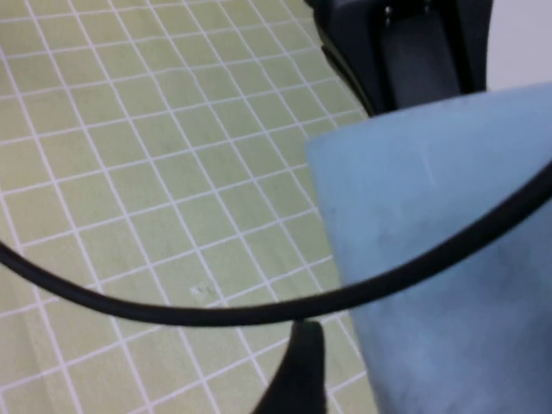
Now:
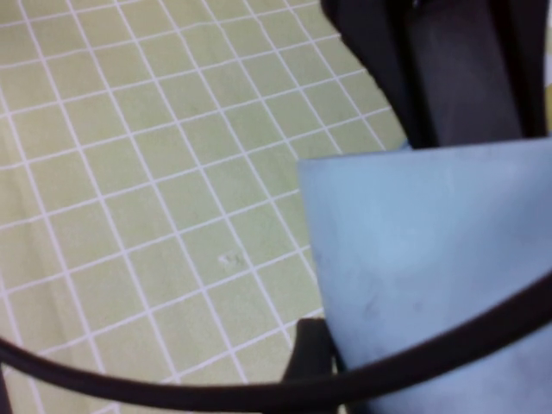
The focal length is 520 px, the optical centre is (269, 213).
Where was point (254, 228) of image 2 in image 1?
[224, 261]
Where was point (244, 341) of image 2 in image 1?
[215, 370]
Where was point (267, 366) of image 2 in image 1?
[237, 394]
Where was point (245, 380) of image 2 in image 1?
[216, 408]
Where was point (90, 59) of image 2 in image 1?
[65, 96]
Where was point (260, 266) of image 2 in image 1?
[230, 298]
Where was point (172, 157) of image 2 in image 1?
[145, 192]
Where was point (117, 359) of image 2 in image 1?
[91, 388]
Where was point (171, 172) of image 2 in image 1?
[144, 207]
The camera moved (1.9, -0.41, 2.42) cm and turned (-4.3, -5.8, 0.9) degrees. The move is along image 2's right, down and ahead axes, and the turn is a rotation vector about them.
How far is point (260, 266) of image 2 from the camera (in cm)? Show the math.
Same point in image 1: (230, 298)
Lens distortion: small
With the camera's turn undone = (230, 298) rotated by (4.3, 5.8, -0.9) degrees = (284, 258)
Parallax in x = 284 - 260 = 24 px
Pixels from centre = 284 - 269 = 15 px
Depth = (focal length × move right - pixels from centre × move ahead) / parallax = (520 × 1.9 - 15 × 2.42) / 24 = (988 - 36.3) / 24 = 951.7 / 24 = 39.7 cm
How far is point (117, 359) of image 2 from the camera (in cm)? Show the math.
Same point in image 1: (91, 388)
Lens distortion: small
With the camera's turn undone = (91, 388) rotated by (4.3, 5.8, -0.9) degrees = (154, 344)
Parallax in x = 154 - 117 = 37 px
Pixels from centre = 154 - 269 = -115 px
Depth = (focal length × move right - pixels from centre × move ahead) / parallax = (520 × 1.9 - (-115) × 2.42) / 37 = (988 - (-278.3)) / 37 = 1266.3 / 37 = 34.2 cm
